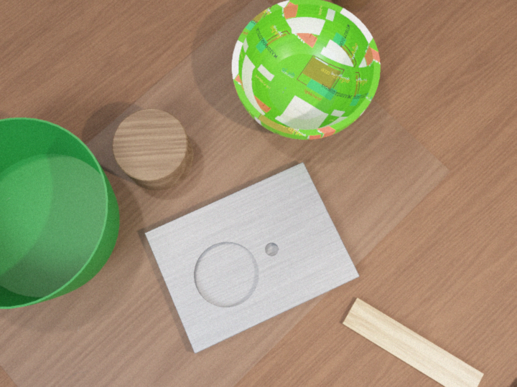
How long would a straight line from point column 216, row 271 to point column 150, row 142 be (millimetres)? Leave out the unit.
114
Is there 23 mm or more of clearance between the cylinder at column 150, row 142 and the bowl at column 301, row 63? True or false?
true
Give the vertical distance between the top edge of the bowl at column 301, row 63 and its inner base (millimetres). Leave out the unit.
40
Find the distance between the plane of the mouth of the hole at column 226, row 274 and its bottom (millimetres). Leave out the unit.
5
